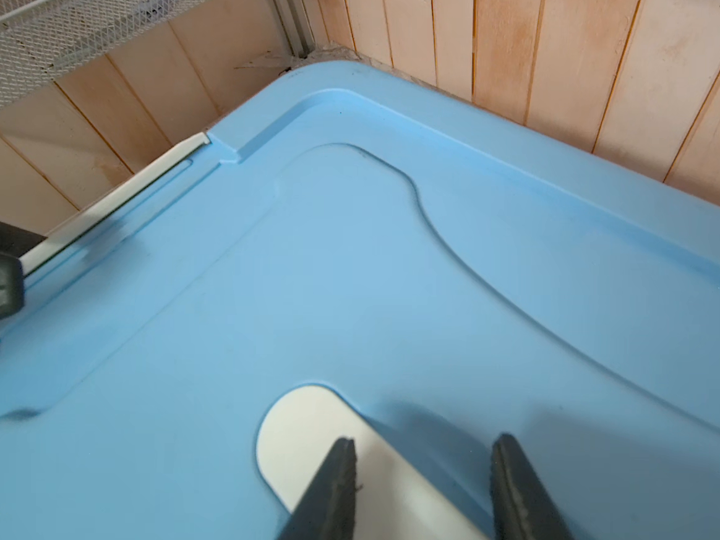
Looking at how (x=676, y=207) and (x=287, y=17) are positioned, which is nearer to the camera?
(x=676, y=207)

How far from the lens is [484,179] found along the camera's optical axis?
0.138m

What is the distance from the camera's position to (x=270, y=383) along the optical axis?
11.9 cm

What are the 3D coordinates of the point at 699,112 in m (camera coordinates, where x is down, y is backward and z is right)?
(-0.107, -0.259, 0.248)

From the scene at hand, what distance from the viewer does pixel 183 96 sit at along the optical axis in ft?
1.778

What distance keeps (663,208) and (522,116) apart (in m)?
0.310

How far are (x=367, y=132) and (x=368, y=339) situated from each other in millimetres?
84

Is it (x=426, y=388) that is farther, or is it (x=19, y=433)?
(x=19, y=433)

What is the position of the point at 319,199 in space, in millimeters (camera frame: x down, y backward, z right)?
(-24, -151, -14)

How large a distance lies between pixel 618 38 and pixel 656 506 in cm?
31.0

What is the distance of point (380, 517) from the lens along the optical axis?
0.310ft

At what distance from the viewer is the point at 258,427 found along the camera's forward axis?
0.114 metres

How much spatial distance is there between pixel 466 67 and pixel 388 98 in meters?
0.285

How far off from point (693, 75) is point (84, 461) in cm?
36.9

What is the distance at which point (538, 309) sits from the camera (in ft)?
0.360

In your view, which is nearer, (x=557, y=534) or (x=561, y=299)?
(x=557, y=534)

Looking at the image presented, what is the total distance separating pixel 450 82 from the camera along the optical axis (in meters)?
0.430

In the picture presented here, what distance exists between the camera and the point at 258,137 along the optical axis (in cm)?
17.3

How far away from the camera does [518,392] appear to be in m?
0.100

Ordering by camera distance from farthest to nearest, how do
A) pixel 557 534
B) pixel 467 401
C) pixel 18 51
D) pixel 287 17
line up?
1. pixel 287 17
2. pixel 18 51
3. pixel 467 401
4. pixel 557 534

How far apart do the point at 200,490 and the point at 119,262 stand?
8.3 cm

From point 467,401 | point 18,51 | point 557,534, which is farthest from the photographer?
point 18,51

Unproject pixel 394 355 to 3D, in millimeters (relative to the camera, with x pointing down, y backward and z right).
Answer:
(21, -113, 10)
